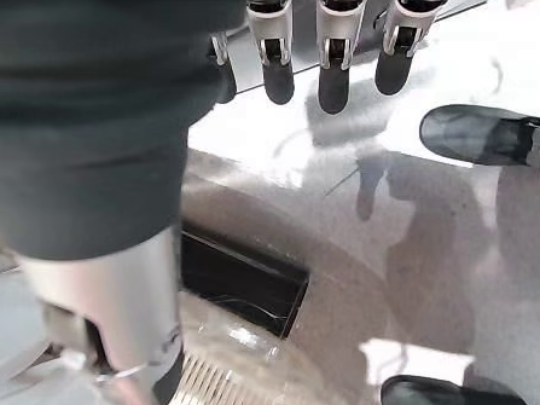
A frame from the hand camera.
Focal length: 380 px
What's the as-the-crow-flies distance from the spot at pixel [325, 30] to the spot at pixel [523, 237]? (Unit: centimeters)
approx. 46.4 centimeters
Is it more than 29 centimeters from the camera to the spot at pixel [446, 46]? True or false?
true
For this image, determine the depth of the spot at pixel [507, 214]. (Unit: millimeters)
approx. 477 millimeters
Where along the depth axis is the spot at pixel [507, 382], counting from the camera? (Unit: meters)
approx. 0.493 meters
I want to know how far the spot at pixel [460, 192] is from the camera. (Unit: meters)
approx. 0.488 meters
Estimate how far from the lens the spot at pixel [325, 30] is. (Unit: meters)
approx. 0.139 meters
